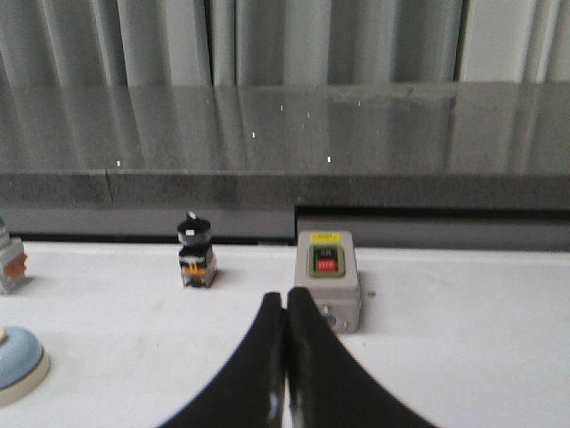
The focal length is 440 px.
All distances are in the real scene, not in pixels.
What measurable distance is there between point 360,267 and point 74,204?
35.4 cm

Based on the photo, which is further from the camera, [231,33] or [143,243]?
[231,33]

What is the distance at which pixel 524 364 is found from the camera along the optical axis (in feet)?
1.17

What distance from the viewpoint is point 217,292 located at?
0.46m

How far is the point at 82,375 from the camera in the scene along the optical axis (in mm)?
361

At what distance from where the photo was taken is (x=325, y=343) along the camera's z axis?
8.4cm

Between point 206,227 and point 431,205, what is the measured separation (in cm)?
25.0

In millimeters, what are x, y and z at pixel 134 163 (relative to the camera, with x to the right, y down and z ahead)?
(-184, -50, 550)

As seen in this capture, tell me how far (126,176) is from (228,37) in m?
0.63

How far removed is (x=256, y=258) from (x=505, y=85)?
2.547 feet

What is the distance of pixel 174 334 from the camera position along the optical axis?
0.40 m

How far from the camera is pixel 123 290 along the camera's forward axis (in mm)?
471

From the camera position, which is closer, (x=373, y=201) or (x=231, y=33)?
(x=373, y=201)

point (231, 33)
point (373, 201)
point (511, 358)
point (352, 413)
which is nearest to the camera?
point (352, 413)

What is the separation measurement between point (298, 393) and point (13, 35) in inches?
51.89

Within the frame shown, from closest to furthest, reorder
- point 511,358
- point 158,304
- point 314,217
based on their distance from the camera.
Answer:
point 511,358, point 158,304, point 314,217

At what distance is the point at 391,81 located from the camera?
3.515ft

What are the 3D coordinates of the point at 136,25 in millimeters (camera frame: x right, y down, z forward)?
(-348, -426, 1058)

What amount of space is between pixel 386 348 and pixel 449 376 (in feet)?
0.17

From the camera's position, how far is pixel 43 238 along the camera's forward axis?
0.58m

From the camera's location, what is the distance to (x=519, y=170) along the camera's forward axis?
479 millimetres

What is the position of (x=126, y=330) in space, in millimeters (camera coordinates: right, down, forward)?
(-146, 118, 411)
